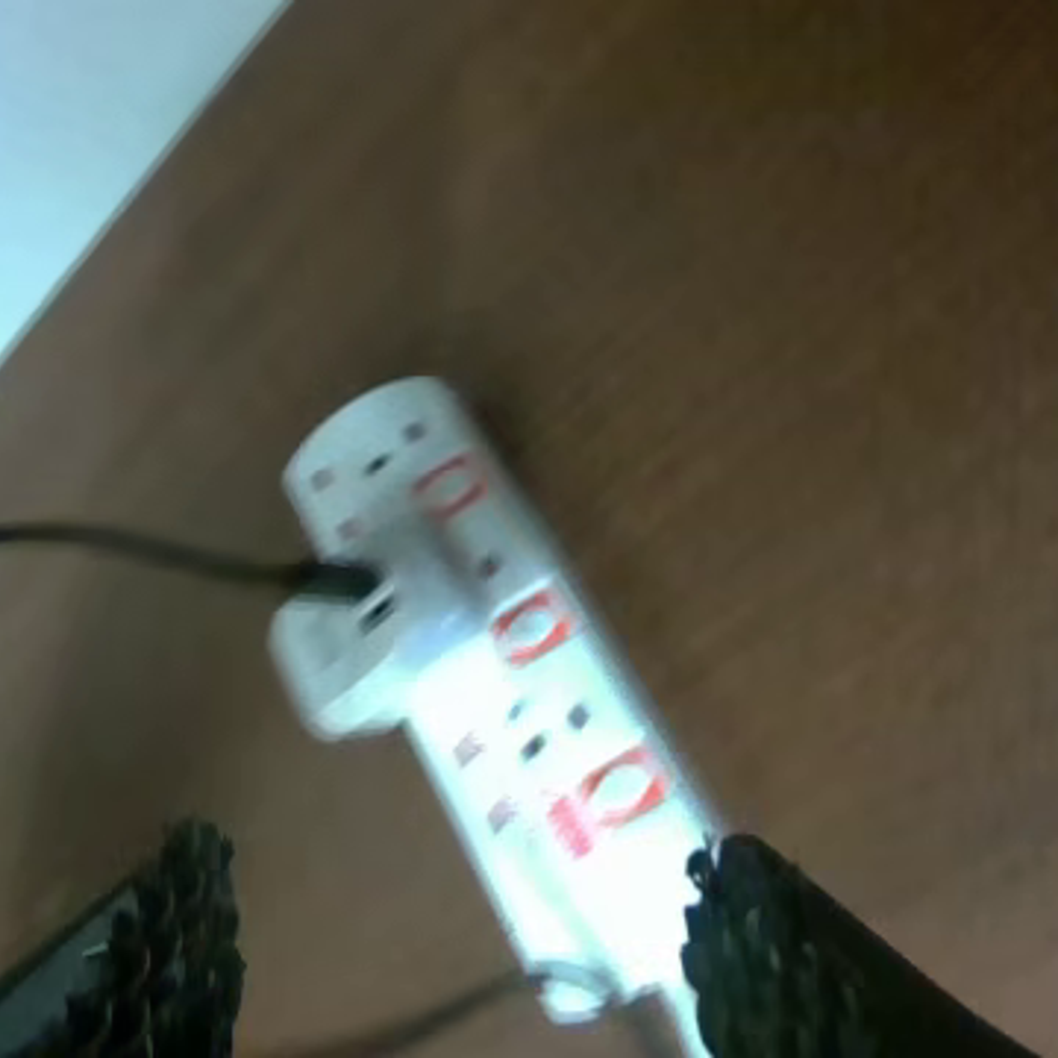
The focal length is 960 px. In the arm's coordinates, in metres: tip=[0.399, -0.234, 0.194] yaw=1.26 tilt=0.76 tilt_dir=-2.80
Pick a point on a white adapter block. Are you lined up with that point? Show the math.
White adapter block: at (471, 656)
Going straight down, the gripper lands at: (839, 744)
Offset right in the image: about -0.102 m
Offset up in the image: about 0.024 m
Image right, in the arm's axes = (cos(yaw), sin(yaw)) = (cos(1.26), sin(1.26)) = (0.306, 0.952)
Image up, in the arm's axes = (-sin(yaw), cos(yaw)) = (-0.952, 0.306)
Move = offset right * image right + offset up * image up = -0.102 * (0.306, 0.952) + 0.024 * (-0.952, 0.306) = (-0.054, -0.090) m
New position = tip + move = (0.399, -0.234) + (-0.054, -0.090) = (0.345, -0.324) m
Length of the move = sqrt((-0.054)^2 + (-0.090)^2) = 0.105 m
Lined up (within 0.02 m)? 0.105 >= 0.02, so no
